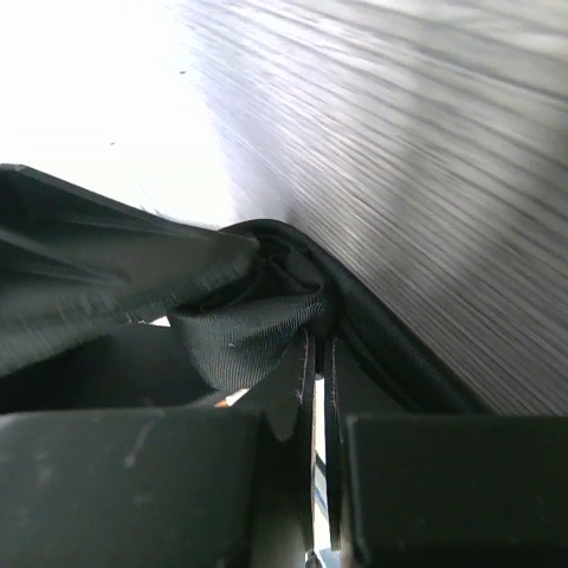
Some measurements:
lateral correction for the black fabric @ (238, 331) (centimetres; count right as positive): -2.5
